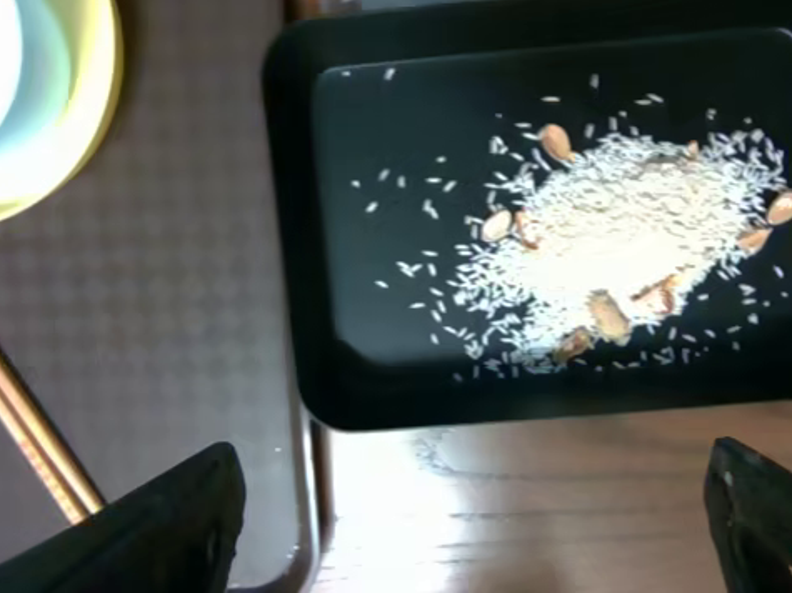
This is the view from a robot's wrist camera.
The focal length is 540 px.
the round yellow plate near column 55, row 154 fingertip range (meters) = 0.29
jaw tip to the black tray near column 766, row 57 distance (meters) = 0.27
